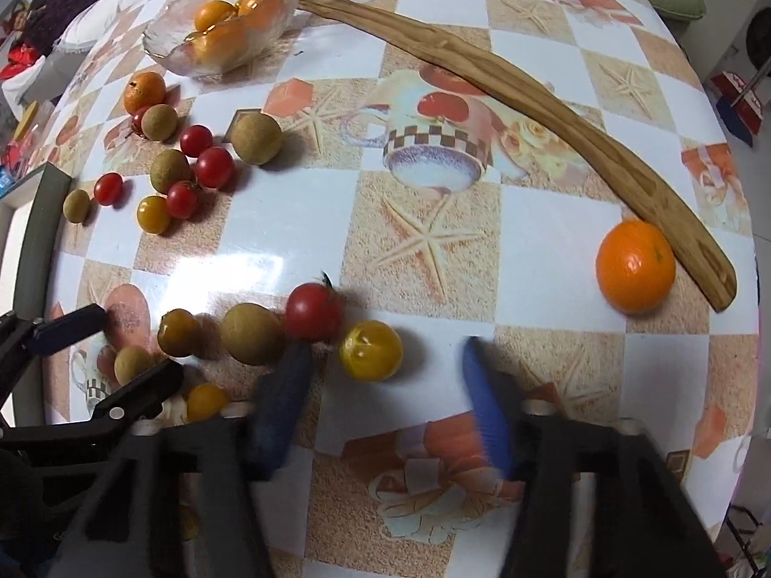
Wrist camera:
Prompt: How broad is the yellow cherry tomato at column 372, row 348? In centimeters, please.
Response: 2.2 centimeters

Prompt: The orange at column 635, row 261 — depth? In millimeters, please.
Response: 99 millimeters

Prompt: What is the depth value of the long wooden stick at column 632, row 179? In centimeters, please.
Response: 12.4 centimeters

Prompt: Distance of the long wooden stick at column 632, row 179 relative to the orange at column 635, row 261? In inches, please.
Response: 2.2 inches

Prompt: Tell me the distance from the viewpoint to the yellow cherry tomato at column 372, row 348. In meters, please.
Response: 0.109 meters

